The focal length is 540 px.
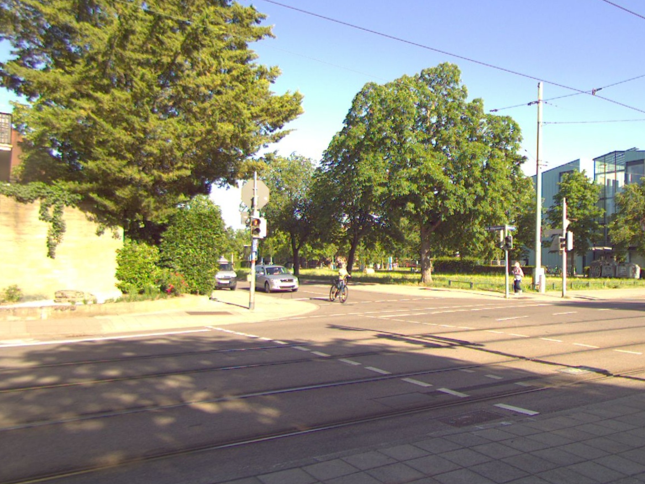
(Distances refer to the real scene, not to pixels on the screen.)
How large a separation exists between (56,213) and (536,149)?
978 inches

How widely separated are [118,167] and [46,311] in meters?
4.09

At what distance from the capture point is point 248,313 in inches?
617

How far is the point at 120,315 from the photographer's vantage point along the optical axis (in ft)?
46.9

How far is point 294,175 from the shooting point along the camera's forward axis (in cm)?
4979

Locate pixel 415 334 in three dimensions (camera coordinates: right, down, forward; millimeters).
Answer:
(1828, 1721, 10431)

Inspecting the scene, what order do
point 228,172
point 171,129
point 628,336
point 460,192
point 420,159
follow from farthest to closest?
point 420,159
point 460,192
point 228,172
point 171,129
point 628,336

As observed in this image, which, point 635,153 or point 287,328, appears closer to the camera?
point 287,328

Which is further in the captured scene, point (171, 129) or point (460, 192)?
point (460, 192)

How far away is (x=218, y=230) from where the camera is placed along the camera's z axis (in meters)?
19.4

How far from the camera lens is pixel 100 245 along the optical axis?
56.8 ft

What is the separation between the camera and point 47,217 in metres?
16.7

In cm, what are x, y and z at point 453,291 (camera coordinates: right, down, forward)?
(658, 236, 2671)

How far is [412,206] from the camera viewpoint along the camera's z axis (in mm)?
32435

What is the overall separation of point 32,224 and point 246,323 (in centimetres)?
764

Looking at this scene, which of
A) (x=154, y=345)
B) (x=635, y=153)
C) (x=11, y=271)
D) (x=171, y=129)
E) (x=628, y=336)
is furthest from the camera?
(x=635, y=153)

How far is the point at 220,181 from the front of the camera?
20365mm

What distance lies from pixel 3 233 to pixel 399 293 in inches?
629

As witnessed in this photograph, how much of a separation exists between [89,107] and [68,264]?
4526mm

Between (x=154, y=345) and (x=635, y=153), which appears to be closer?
(x=154, y=345)

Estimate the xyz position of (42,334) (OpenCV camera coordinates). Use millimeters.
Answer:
(-5401, 1741, 11164)

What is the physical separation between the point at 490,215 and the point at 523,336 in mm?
22013

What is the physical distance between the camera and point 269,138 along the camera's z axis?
63.1 ft
